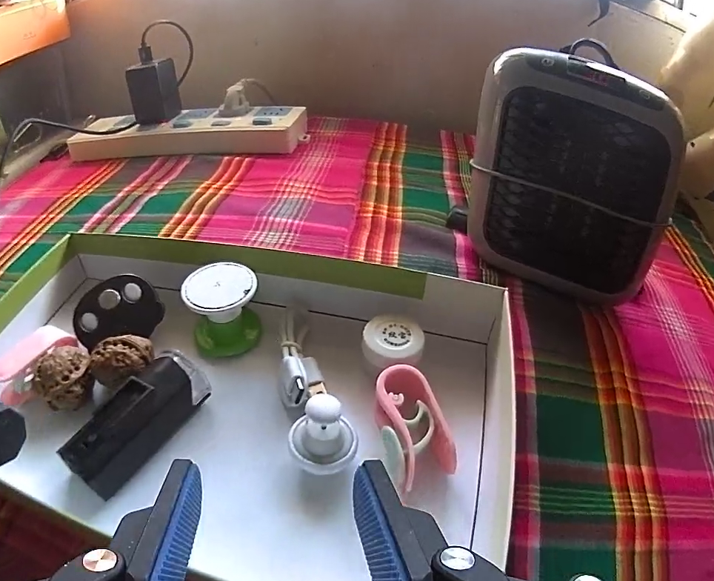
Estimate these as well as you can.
How far is point (x=9, y=311) located from point (x=307, y=62)?
A) 44.0 centimetres
B) 95.7 centimetres
Answer:
A)
Camera-to-point (x=541, y=542) range?
A) 14.4 centimetres
B) 8.3 centimetres
Answer:
A)
From point (x=464, y=242), how far is point (x=167, y=370)?
A) 20.0 centimetres
B) 9.8 centimetres
C) 40.8 centimetres
D) 4.8 centimetres
Answer:
A)
distance camera point (x=167, y=370)
A) 4.1 centimetres
B) 16.6 centimetres
C) 8.2 centimetres
Answer:
B)
